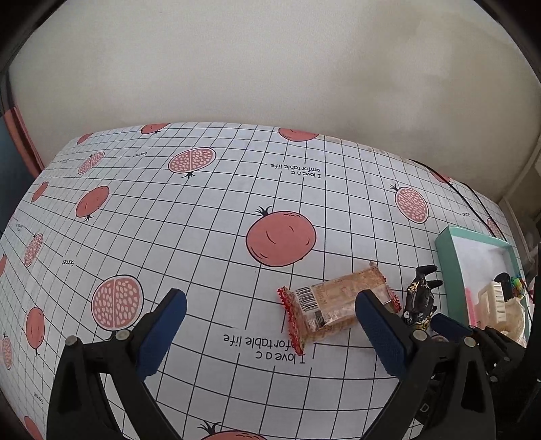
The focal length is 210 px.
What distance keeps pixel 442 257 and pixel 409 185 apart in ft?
0.410

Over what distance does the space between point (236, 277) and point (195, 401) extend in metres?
0.112

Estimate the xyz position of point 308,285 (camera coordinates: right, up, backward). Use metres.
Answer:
(0.032, -0.044, -0.169)

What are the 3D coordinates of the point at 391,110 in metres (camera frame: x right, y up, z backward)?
(0.221, 0.222, -0.281)

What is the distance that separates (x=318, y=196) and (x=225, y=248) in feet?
0.383

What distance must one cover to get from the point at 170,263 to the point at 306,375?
0.492 feet

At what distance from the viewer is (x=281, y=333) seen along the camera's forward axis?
146mm

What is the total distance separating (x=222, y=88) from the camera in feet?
1.021

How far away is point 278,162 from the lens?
25.7cm

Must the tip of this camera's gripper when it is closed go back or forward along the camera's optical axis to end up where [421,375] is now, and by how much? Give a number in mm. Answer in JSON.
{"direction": "back", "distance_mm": 88}

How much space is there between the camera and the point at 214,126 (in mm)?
310

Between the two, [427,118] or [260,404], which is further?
[427,118]

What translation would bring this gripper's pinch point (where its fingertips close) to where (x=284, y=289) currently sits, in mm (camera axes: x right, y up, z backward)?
(12, -8, -22)

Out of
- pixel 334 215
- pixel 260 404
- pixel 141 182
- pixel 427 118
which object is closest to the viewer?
pixel 260 404

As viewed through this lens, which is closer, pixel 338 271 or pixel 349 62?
pixel 338 271

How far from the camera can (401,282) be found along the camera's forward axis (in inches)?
6.70

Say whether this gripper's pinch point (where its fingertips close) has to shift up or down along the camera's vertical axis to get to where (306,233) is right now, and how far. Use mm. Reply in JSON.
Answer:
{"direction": "up", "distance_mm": 34}

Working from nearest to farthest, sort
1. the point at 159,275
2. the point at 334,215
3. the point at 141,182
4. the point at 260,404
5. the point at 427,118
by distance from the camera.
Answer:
the point at 260,404
the point at 159,275
the point at 334,215
the point at 141,182
the point at 427,118

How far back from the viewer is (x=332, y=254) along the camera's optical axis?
18.6 centimetres

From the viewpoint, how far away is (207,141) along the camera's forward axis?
28.7 cm

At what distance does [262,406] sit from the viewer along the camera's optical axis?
11.2 cm

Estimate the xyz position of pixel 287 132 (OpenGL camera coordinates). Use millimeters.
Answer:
(28, 158, -300)

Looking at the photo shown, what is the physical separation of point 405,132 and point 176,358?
0.478 m

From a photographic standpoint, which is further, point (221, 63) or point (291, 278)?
point (221, 63)

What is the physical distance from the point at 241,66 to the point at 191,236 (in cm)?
30.5

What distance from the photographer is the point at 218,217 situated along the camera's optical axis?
0.673 feet

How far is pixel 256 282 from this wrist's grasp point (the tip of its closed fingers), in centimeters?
4.1
